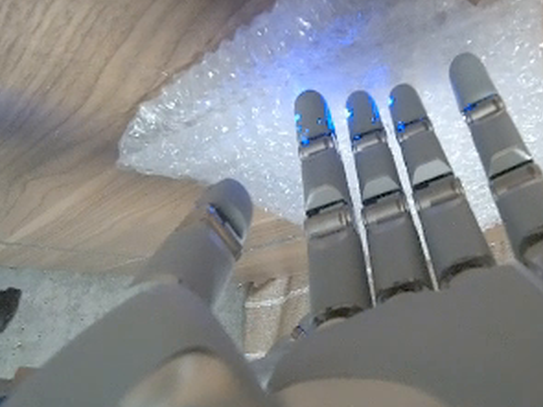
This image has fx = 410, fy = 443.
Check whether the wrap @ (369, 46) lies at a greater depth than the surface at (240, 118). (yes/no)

no

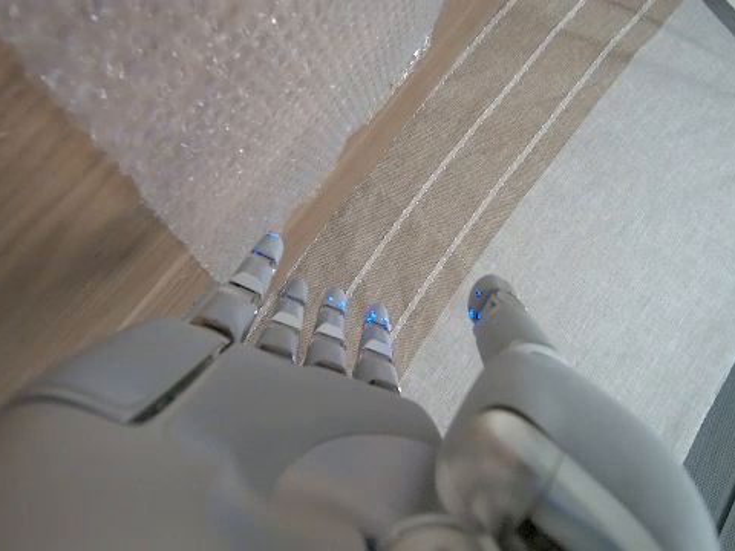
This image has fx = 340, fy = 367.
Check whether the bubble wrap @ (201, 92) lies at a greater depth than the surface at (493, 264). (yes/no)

no

